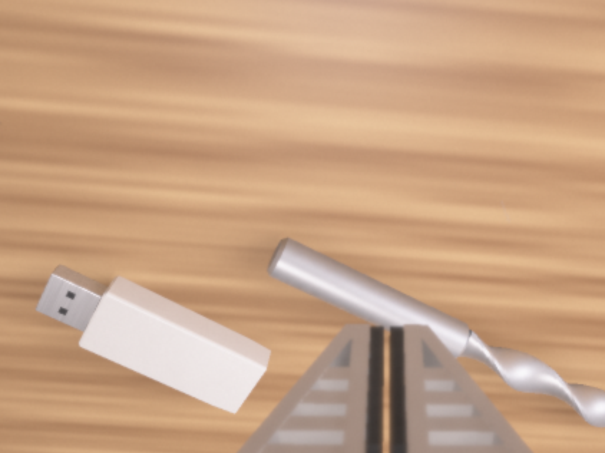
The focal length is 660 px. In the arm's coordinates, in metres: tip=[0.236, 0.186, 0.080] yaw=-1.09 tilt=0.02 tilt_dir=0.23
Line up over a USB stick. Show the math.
USB stick: pixel (156, 337)
Going straight down, the gripper lands at: (386, 194)
Gap right in the picture ≈ -0.054 m
Gap up in the picture ≈ -0.034 m
Picture right, in the arm's axes = (cos(yaw), sin(yaw)) = (cos(-1.09), sin(-1.09)) = (0.462, -0.887)
Picture up, in the arm's axes = (-sin(yaw), cos(yaw)) = (0.887, 0.462)
Move = gap right × picture right + gap up × picture up = -0.054 × (0.462, -0.887) + (-0.034) × (0.887, 0.462) = (-0.055, 0.032) m
Target = tip + move = (0.236, 0.186) + (-0.055, 0.032) = (0.181, 0.218) m
Length of the move = √((-0.055)² + 0.032²) = 0.064 m
Lined up to begin with (within 0.02 m)? 0.064 ≥ 0.02, so no
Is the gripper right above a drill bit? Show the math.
Drill bit: pixel (452, 330)
Going straight down, the gripper lands at: (386, 194)
Gap right in the picture ≈ 0.016 m
Gap up in the picture ≈ -0.031 m
Picture right, in the arm's axes = (cos(yaw), sin(yaw)) = (cos(-1.09), sin(-1.09)) = (0.462, -0.887)
Picture up, in the arm's axes = (-sin(yaw), cos(yaw)) = (0.887, 0.462)
Move = gap right × picture right + gap up × picture up = 0.016 × (0.462, -0.887) + (-0.031) × (0.887, 0.462) = (-0.020, -0.029) m
Target = tip + move = (0.236, 0.186) + (-0.020, -0.029) = (0.216, 0.157) m
Length of the move = √((-0.020)² + (-0.029)²) = 0.035 m
Lined up (within 0.02 m)? 0.035 ≥ 0.02, so no
